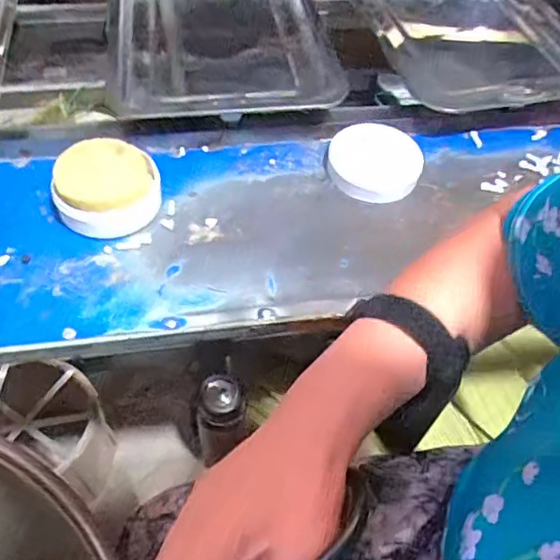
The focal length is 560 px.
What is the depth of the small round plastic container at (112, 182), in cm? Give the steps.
Endpoints: (49, 187), (161, 187)
True size: about 11.2 cm
Apparent size = 161 - 49 = 112 px
Depth = focal length * true size / apparent size = 560 * 11.2 / 112 = 56.0 cm
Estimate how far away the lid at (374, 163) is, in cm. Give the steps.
Endpoints: (326, 164), (423, 164)
True size: about 11.1 cm
Apparent size = 423 - 326 = 97 px
Depth = focal length * true size / apparent size = 560 * 11.1 / 97 = 64.1 cm
